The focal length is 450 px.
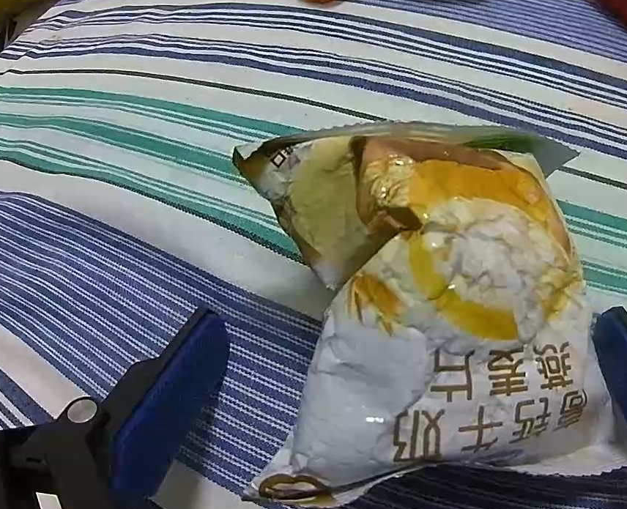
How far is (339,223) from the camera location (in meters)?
0.09

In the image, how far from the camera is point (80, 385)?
122 millimetres

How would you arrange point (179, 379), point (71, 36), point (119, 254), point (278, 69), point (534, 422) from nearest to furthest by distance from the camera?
point (534, 422)
point (179, 379)
point (119, 254)
point (278, 69)
point (71, 36)

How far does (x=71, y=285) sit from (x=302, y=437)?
4.14 inches

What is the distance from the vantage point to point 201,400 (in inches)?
4.09

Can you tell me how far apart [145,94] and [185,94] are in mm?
22

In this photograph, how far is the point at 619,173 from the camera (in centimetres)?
12.5

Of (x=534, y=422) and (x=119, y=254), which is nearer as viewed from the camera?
(x=534, y=422)

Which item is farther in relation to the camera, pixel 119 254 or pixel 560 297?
pixel 119 254

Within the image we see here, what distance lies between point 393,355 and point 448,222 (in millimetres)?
26

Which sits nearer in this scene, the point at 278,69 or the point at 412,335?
the point at 412,335

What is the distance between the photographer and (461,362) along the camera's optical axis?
7.3cm

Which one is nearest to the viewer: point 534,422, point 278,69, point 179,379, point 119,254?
point 534,422

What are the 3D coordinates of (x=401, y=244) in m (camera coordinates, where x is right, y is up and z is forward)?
(0.015, 0.002, 0.079)

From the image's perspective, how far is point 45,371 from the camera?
126 millimetres

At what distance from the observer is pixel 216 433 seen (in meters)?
0.11

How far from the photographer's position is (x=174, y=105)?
0.17 meters

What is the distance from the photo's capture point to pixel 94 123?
179 mm

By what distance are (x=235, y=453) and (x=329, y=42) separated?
0.525 ft

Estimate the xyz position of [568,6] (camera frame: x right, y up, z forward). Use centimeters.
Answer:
(12.4, 12.4, 17.3)

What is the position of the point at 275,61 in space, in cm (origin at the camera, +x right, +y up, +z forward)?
(-1.9, 8.1, 17.8)

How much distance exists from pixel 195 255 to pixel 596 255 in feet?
0.40

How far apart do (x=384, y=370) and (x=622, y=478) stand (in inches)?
2.91
